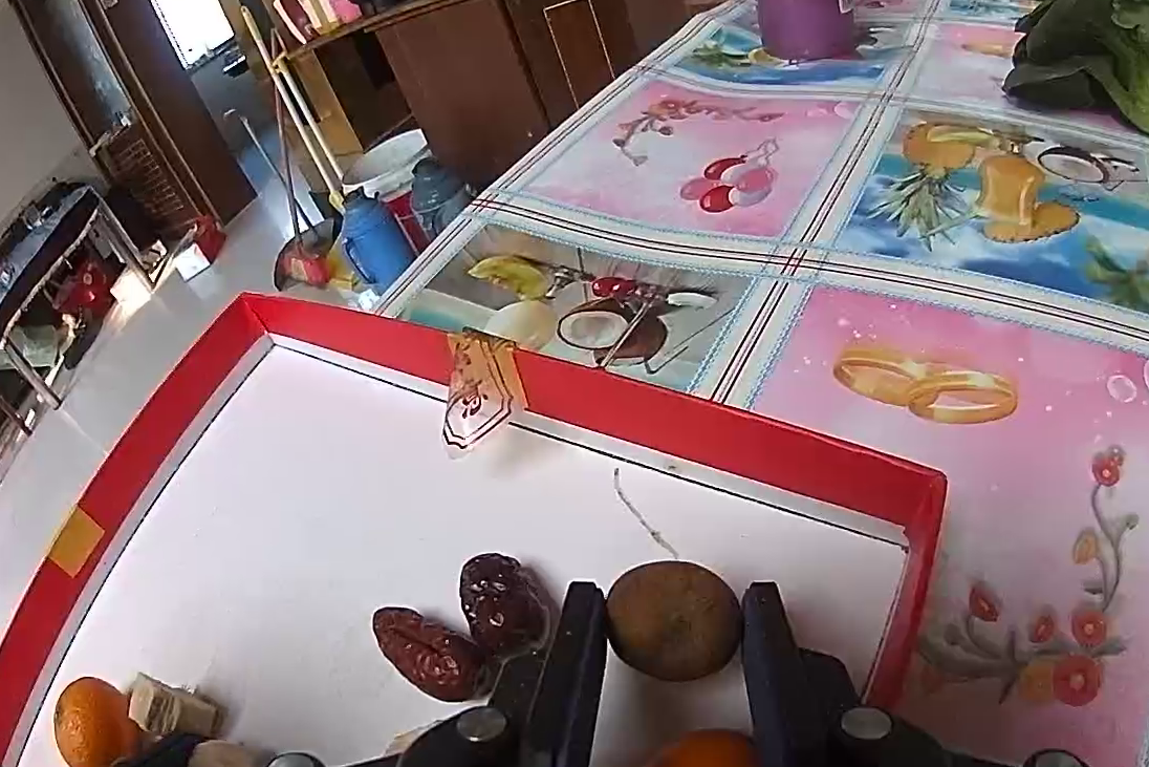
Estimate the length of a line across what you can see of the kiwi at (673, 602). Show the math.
Actual size ≈ 2.3 cm
Edges: (671, 560), (678, 681)
Size in the image = sqrt((678 - 671)^2 + (681 - 560)^2) = 121 px
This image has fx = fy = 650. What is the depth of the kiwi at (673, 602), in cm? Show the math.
Depth = focal length * actual size / size in the image = 650 * 2.3 / 121 = 12.4 cm
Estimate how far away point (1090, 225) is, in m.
0.198
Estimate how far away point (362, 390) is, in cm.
20.5
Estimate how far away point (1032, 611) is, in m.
0.126
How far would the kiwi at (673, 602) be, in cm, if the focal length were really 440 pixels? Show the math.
Depth = focal length * actual size / size in the image = 440 * 2.3 / 121 = 8.4 cm
